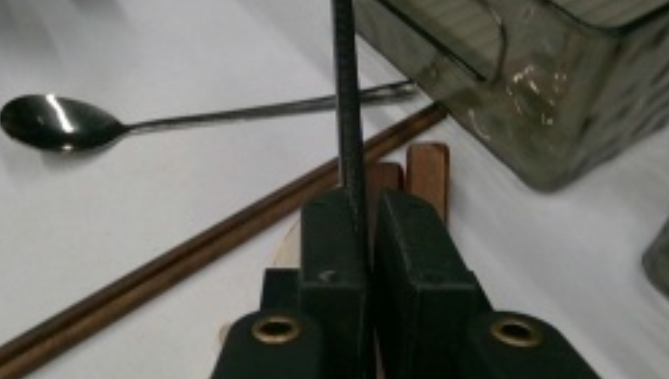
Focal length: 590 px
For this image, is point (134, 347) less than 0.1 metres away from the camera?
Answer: no
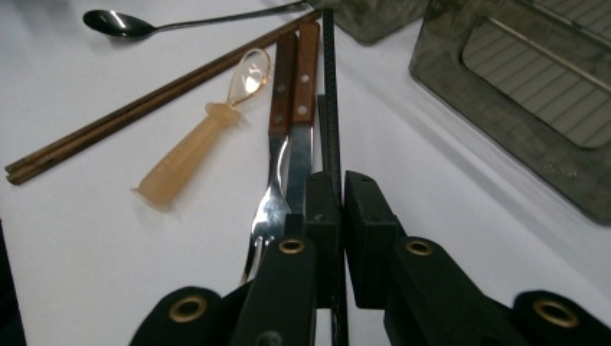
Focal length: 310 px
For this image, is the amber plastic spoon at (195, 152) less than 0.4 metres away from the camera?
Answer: yes
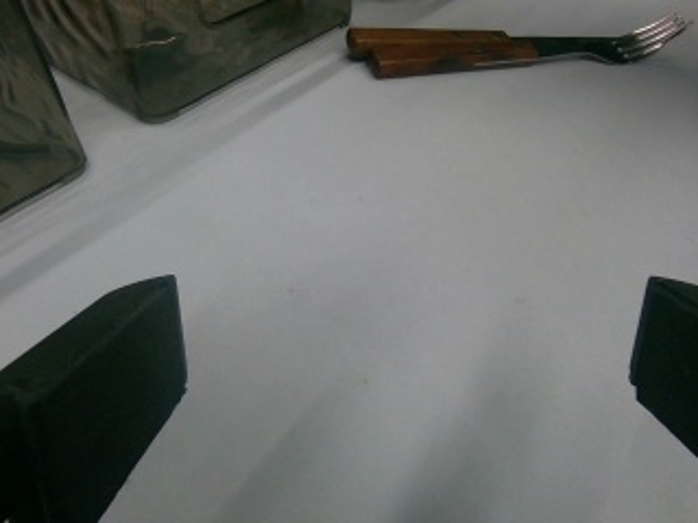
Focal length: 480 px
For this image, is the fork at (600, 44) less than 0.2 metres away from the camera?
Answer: no
